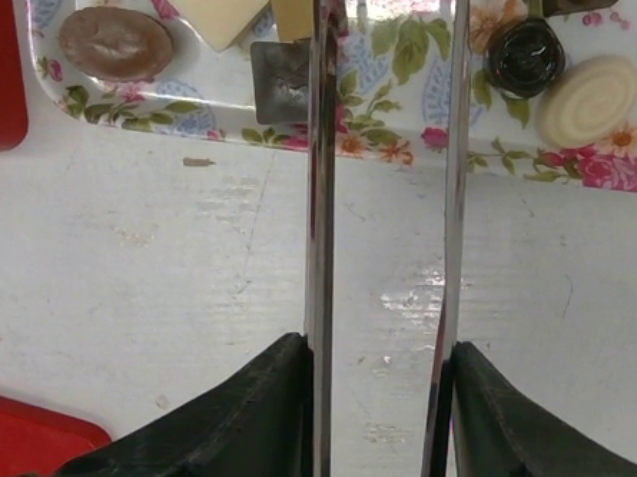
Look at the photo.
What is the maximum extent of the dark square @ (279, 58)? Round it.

1 inch

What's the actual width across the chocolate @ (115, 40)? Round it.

1 inch

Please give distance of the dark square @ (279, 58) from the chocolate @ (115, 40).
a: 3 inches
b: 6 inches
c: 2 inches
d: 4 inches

c

